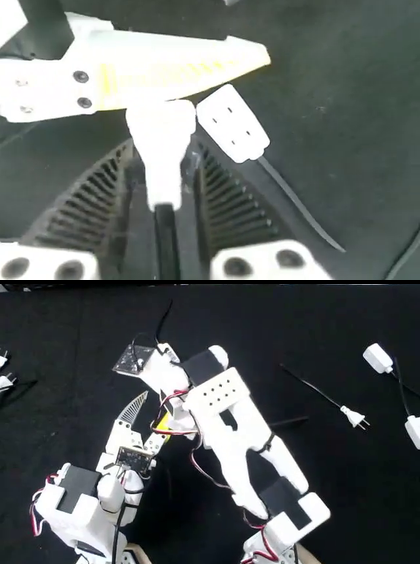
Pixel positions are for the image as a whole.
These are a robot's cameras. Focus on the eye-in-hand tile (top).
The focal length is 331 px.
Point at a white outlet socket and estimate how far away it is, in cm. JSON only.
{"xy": [234, 124], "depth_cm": 21.7}
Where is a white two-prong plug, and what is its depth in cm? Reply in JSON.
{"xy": [161, 136], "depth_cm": 11.5}
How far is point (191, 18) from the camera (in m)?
0.205
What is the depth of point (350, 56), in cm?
21.5
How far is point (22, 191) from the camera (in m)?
0.245
